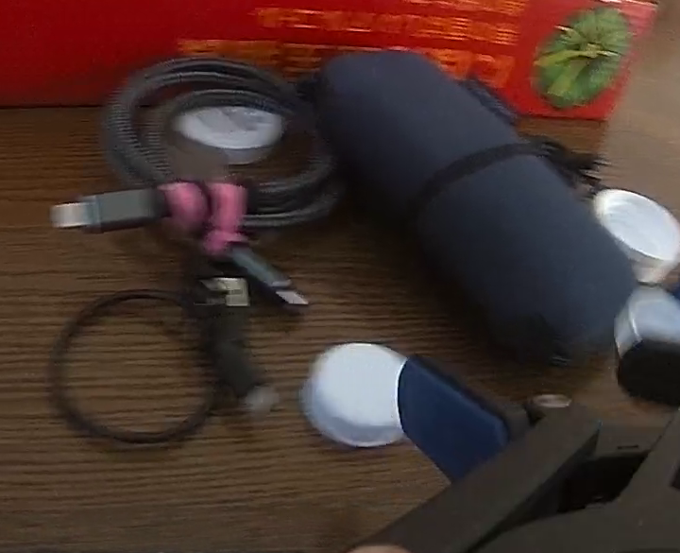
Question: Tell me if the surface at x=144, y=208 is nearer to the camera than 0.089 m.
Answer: no

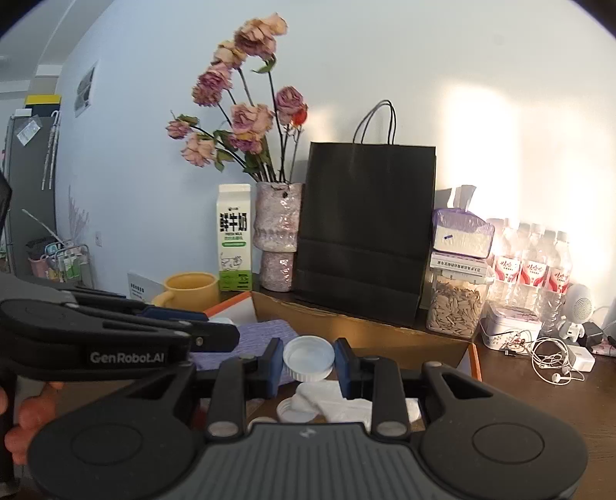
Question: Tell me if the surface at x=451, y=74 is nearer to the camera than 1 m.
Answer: yes

